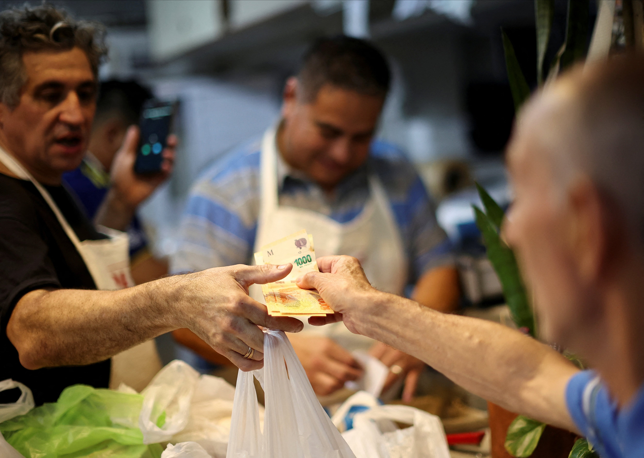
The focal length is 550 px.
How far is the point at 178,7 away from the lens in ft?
10.5

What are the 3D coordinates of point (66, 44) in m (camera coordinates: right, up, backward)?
(-0.52, 0.38, -1.13)

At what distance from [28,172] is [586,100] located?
1.02 metres

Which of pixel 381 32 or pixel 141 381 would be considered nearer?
pixel 141 381

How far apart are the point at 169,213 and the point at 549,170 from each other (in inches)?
142

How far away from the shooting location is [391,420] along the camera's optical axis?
1.03 meters

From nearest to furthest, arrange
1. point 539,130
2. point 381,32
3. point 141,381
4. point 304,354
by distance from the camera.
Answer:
1. point 539,130
2. point 141,381
3. point 304,354
4. point 381,32

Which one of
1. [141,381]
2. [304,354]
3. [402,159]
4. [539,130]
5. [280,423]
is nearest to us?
[539,130]

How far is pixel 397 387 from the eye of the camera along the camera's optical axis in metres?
1.48

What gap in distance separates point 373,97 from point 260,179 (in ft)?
1.39

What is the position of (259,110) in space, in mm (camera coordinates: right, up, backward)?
(-409, 776, -3629)

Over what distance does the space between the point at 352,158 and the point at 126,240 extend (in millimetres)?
734

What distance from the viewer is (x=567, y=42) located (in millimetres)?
1003

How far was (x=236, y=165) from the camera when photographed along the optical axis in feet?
5.69

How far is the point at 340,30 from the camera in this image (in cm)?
281

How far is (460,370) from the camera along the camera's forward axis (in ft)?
2.36

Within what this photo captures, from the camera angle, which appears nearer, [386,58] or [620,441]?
[620,441]

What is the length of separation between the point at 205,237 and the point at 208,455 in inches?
33.8

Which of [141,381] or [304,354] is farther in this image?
[304,354]

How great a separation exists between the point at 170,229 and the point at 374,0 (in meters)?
2.22

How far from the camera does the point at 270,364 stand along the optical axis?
0.79 metres

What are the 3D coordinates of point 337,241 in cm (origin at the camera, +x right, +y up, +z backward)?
(5, -4, -168)

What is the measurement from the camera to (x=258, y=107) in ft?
11.9
